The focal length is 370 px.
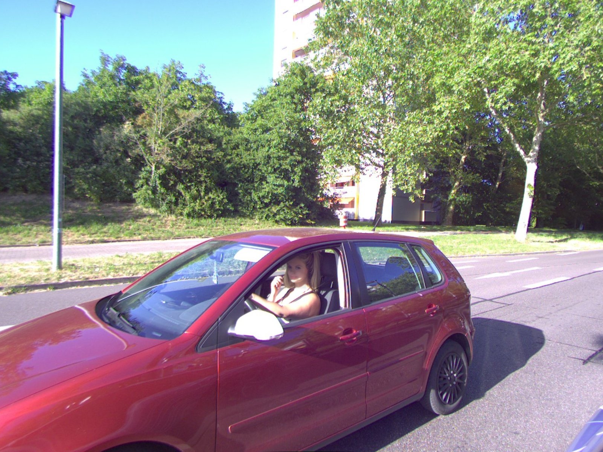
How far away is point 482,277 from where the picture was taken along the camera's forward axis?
33.8 feet

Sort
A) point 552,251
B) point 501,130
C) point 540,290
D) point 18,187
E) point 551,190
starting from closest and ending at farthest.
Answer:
point 540,290
point 18,187
point 552,251
point 501,130
point 551,190

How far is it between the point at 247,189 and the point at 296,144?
4153mm

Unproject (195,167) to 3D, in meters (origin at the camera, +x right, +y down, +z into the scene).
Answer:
(-5.90, -3.11, 20.93)

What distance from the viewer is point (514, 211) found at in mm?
40034

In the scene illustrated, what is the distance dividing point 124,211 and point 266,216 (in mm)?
7582

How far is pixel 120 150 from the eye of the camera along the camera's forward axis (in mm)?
19824

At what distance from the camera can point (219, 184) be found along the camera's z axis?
73.5 ft

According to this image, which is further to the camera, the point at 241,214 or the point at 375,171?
the point at 375,171

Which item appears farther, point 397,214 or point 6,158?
point 397,214

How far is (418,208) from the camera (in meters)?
48.8

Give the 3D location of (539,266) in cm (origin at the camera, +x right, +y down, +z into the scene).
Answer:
(848, 137, 1310)

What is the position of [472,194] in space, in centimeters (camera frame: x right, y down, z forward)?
(1796, -320, 3875)

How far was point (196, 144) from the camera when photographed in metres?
20.0

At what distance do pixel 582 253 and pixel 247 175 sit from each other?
18.2 metres

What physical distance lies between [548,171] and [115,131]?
142ft

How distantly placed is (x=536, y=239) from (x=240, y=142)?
18730 millimetres

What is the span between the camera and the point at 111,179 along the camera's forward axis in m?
19.5

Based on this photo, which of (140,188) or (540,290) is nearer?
(540,290)

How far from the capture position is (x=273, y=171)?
74.1 ft

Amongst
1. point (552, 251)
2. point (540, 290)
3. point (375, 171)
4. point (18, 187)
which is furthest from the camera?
point (375, 171)

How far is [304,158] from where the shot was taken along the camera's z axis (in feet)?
78.3

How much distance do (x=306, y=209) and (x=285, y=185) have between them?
1.97 meters
